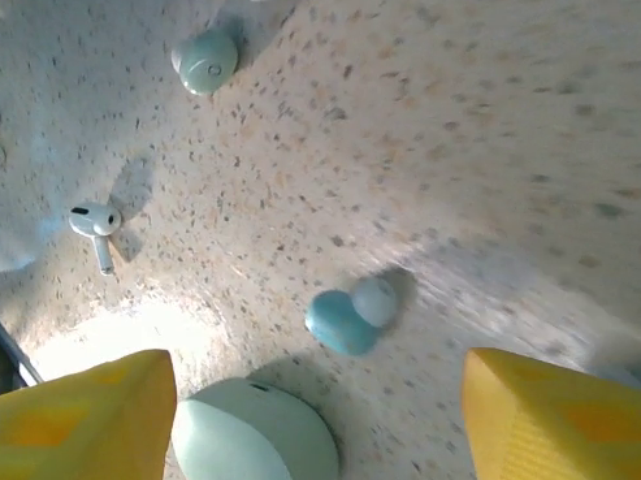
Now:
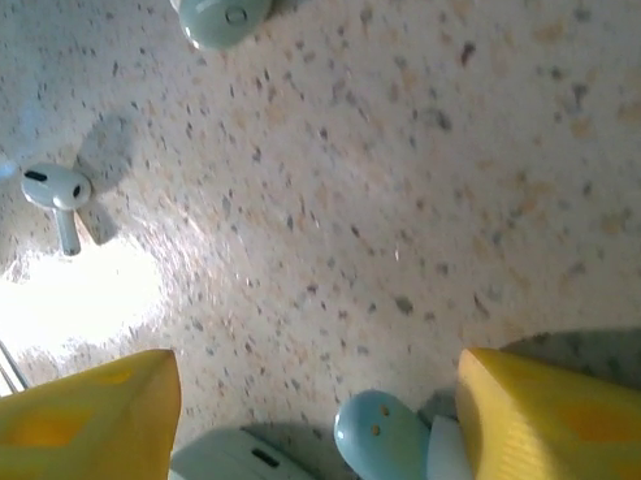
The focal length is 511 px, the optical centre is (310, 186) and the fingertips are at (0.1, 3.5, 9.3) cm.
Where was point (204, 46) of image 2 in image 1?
[197, 92]
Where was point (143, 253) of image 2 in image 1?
[162, 258]
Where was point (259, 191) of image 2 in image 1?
[240, 187]
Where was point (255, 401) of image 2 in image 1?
[251, 352]
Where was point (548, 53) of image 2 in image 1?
[387, 64]
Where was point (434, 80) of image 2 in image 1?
[333, 90]
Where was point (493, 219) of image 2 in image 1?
[375, 168]
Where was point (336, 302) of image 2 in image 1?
[296, 252]
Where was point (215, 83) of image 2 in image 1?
[206, 119]
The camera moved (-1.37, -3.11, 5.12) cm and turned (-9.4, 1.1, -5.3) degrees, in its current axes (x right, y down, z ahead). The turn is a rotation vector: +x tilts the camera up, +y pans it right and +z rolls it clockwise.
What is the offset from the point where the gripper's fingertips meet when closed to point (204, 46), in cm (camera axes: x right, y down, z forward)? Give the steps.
Same point in image 1: (197, 92)
Lens distortion: small
Corrected for the turn = (197, 92) rotated by (9.4, -1.1, 5.3) degrees = (195, -10)
Shift in y = -10 - 46 = -56 px
Pixels from centre = -10 - 186 = -196 px
Depth = (focal length × move down - pixels from centre × move ahead) / shift = (511 × (-3.11) - (-196) × 5.12) / (-56) = (-1589.21 - (-1003.52)) / (-56) = -585.69 / (-56) = 10.5 cm
Right of the camera = (x - centre x) × depth / focal length = (204 - 310) × 10.5 / 511 = -2.2 cm
Down from the camera = (y - centre y) × depth / focal length = (46 - 186) × 10.5 / 511 = -2.9 cm
From the fingertips = (right, down, depth) - fingertips = (-2.2, -2.9, 10.5) - (0.1, 3.5, 9.3) = (-2.3, -6.4, 1.2) cm
Between the fingers? no
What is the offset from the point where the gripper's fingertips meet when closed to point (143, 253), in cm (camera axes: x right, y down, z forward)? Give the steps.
Same point in image 1: (162, 258)
Lens distortion: small
Corrected for the turn = (162, 258) rotated by (9.4, -1.1, 5.3) degrees = (150, 160)
Shift in y = 160 - 253 = -93 px
Pixels from centre = 160 - 186 = -26 px
Depth = (focal length × move down - pixels from centre × move ahead) / shift = (511 × (-3.11) - (-26) × 5.12) / (-93) = (-1589.21 - (-133.12)) / (-93) = -1456.09 / (-93) = 15.7 cm
Right of the camera = (x - centre x) × depth / focal length = (143 - 310) × 15.7 / 511 = -5.1 cm
Down from the camera = (y - centre y) × depth / focal length = (253 - 186) × 15.7 / 511 = 2.1 cm
From the fingertips = (right, down, depth) - fingertips = (-5.1, 2.1, 15.7) - (0.1, 3.5, 9.3) = (-5.2, -1.4, 6.4) cm
Between the fingers? no
